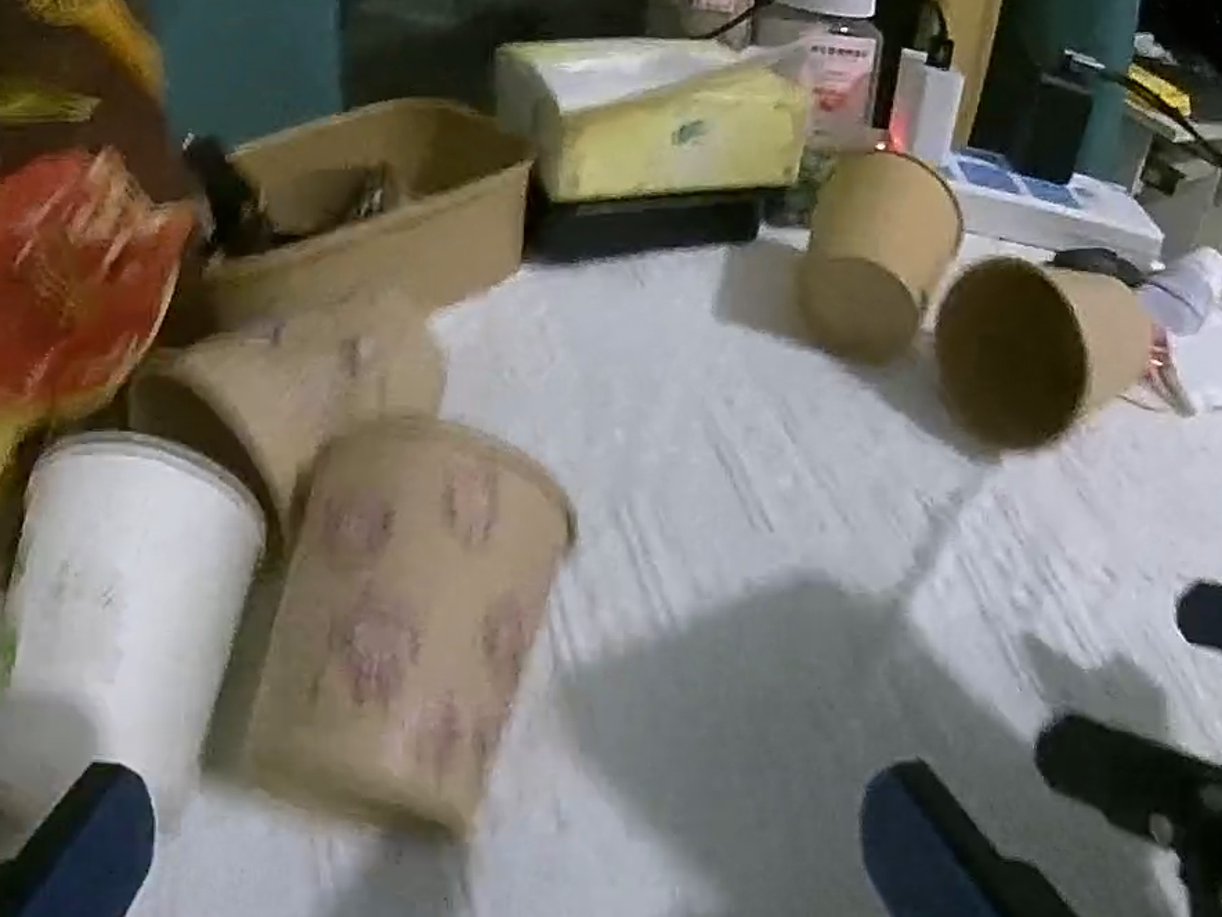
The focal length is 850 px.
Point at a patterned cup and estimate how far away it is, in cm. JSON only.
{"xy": [431, 538], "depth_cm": 18.6}
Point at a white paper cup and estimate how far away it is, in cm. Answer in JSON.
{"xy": [140, 545], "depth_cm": 19.0}
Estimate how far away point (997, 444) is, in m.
0.285
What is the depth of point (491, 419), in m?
0.306
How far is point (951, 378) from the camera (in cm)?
29.8
